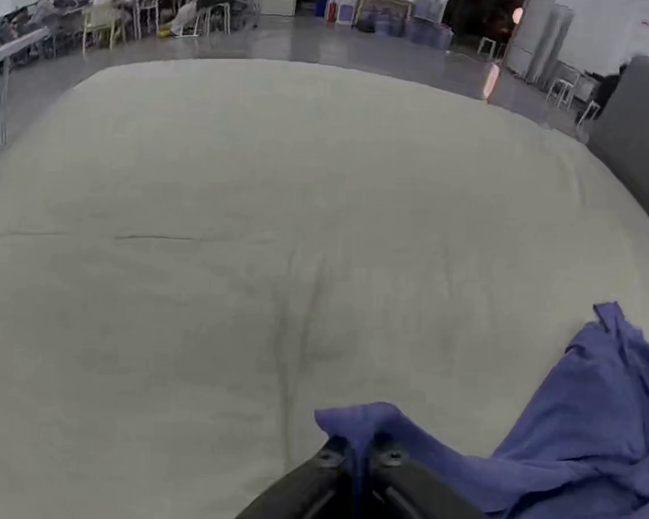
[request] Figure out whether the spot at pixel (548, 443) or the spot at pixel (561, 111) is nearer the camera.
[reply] spot at pixel (548, 443)
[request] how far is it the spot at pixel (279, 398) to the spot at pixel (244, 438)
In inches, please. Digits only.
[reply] 1.9
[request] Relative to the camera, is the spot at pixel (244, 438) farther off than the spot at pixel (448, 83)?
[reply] no
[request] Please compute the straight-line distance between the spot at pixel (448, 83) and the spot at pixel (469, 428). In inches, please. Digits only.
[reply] 154.5
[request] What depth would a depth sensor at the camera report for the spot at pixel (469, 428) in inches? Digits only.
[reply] 10.2
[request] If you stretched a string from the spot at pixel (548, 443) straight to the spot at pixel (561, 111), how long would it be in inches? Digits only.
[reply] 225.3
